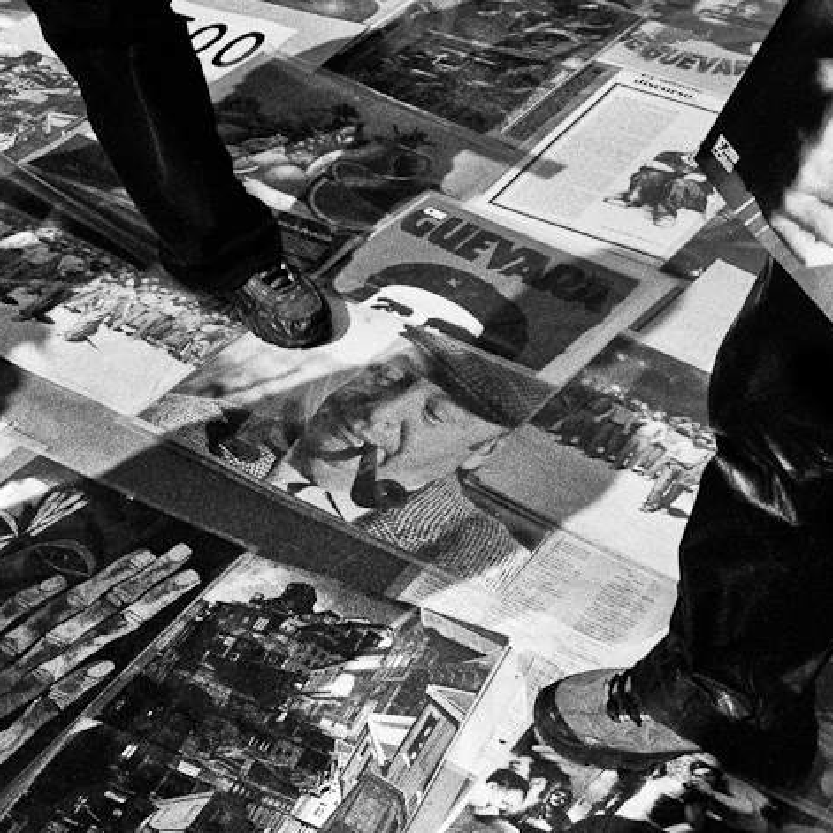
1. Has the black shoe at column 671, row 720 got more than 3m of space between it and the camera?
no
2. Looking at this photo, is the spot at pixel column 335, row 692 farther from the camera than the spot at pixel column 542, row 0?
no
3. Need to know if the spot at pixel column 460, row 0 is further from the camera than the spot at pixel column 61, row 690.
yes
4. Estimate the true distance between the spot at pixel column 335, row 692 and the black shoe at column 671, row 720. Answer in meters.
0.35m
